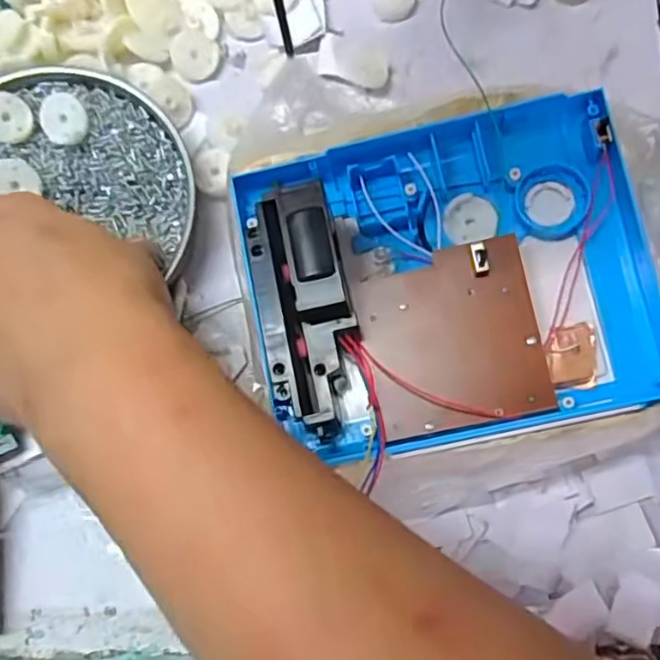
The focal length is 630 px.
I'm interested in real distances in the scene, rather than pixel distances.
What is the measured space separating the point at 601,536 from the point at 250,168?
0.225m

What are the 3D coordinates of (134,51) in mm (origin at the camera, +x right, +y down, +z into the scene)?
(-97, -138, 340)

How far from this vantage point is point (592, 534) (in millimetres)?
268

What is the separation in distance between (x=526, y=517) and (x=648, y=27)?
250mm

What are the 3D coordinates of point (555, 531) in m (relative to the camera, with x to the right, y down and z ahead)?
(0.100, 0.089, 0.267)

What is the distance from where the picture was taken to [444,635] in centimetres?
13.9

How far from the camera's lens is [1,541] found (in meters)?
0.295

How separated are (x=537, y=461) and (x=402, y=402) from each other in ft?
0.201

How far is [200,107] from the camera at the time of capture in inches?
13.44

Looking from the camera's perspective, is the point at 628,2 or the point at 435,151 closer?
the point at 435,151

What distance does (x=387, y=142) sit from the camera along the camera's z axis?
279 millimetres

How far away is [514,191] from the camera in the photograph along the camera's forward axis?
0.913 feet

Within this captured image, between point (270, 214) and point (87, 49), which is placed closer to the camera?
point (270, 214)

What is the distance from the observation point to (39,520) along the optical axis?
297 millimetres

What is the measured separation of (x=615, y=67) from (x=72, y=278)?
10.94 inches

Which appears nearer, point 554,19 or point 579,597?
point 579,597

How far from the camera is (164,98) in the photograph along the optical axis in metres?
0.333

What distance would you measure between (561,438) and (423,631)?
13.3 cm

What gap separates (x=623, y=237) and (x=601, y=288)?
0.023m

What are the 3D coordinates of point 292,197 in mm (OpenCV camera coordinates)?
(-13, -49, 249)

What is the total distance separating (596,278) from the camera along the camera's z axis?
26.5 centimetres
